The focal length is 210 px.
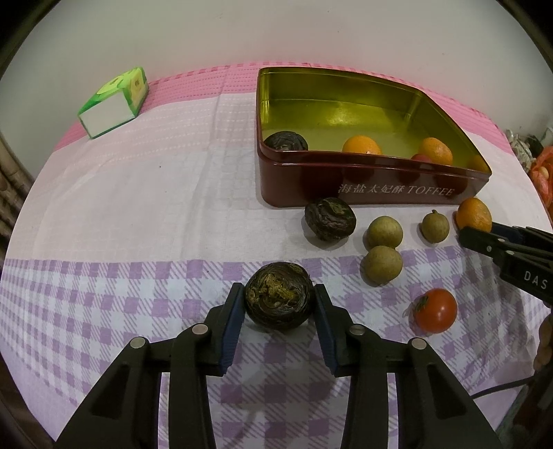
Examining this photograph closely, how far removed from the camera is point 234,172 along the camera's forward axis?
173 millimetres

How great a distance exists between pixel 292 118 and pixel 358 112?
0.318 feet

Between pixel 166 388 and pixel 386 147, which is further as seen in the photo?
pixel 386 147

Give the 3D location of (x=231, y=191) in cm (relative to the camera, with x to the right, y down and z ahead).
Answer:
(-3.6, -3.3, 16.2)

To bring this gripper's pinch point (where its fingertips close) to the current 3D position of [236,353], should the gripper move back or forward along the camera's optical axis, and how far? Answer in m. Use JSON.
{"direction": "back", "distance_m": 0.023}

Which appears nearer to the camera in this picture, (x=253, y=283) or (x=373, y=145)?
(x=253, y=283)

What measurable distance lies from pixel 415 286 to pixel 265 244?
0.373ft

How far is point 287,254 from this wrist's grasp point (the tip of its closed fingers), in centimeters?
2.4

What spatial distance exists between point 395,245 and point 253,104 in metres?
0.234

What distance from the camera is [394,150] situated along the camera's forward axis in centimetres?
19.6

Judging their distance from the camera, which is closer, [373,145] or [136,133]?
[373,145]

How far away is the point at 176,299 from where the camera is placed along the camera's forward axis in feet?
0.396

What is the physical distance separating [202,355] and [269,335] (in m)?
0.054

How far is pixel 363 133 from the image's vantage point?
0.681 ft

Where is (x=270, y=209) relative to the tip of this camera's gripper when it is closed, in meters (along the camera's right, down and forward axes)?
(-0.005, -0.052, 0.024)

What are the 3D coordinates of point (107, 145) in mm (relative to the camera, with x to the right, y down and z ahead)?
(-238, -124, 207)

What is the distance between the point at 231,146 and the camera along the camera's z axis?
18.9 cm

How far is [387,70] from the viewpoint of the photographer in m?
0.316

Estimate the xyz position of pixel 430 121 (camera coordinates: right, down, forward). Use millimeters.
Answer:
(212, -156, 205)

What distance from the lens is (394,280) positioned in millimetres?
129

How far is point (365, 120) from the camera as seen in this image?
22.2cm

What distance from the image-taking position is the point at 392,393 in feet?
0.301

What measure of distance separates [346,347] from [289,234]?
89mm

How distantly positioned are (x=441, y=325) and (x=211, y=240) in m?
0.164

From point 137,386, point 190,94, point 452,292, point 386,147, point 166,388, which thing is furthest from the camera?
point 190,94

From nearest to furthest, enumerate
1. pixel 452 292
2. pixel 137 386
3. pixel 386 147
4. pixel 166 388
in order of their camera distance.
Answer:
pixel 137 386
pixel 166 388
pixel 452 292
pixel 386 147

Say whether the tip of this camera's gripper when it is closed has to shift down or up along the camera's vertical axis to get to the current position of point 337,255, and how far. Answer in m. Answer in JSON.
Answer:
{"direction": "up", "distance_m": 0.020}
